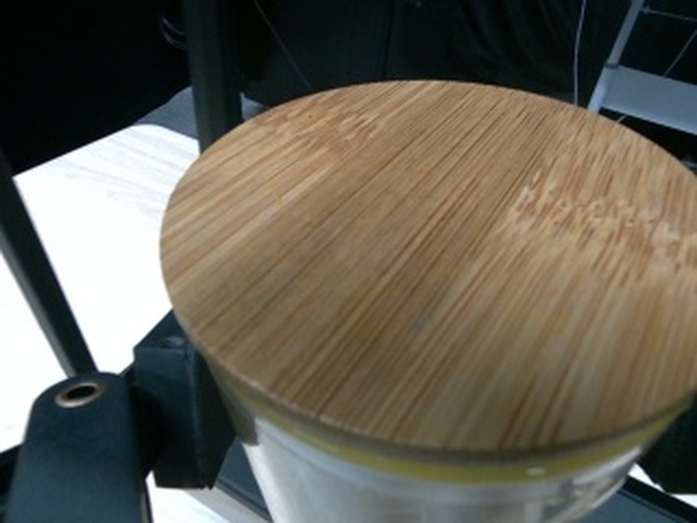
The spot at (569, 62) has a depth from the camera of 177.9 cm.
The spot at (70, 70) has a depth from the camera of 121.7 cm.
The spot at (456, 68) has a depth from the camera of 202.2 cm.
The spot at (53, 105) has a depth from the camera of 120.5 cm.
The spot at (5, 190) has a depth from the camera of 15.5 cm.
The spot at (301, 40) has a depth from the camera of 151.7 cm.
